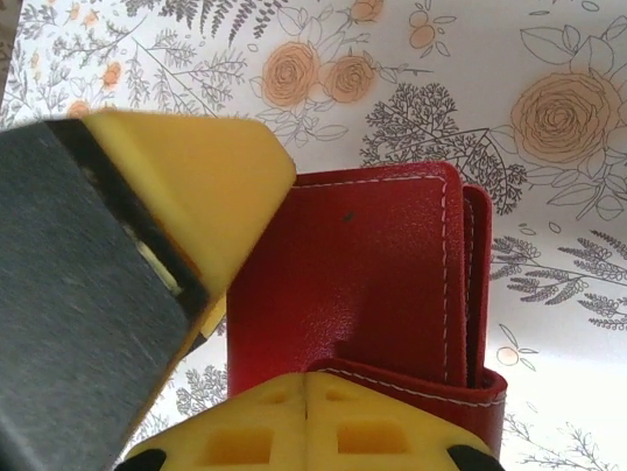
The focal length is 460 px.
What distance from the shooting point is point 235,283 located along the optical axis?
0.361ft

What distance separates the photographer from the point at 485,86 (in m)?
0.21

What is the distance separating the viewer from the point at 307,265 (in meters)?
0.10

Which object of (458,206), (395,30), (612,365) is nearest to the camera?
(458,206)

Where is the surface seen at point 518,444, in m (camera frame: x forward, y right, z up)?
(0.194, 0.086, -0.088)

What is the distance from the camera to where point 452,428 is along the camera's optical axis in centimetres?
6.9

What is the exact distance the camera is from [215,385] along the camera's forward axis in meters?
0.28

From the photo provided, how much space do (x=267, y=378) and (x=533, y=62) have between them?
0.18 m

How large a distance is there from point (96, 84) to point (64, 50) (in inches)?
2.63

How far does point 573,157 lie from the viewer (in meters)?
0.19

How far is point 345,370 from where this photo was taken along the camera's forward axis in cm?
9.6

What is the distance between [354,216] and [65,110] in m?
0.38

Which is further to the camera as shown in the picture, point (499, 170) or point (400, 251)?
point (499, 170)

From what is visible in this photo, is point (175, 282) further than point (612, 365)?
No

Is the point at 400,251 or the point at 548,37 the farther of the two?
the point at 548,37

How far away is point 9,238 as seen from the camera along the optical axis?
63 mm

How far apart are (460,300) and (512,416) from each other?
0.450 ft

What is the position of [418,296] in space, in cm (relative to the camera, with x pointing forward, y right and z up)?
(9.1, 2.1, -1.2)

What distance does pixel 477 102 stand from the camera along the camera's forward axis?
211 mm

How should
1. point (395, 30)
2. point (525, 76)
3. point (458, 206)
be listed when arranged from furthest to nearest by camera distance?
point (395, 30) → point (525, 76) → point (458, 206)

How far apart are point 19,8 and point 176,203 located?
23.48 inches

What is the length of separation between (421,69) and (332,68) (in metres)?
0.05

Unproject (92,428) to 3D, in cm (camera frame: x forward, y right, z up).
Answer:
(6.6, -3.2, -2.8)
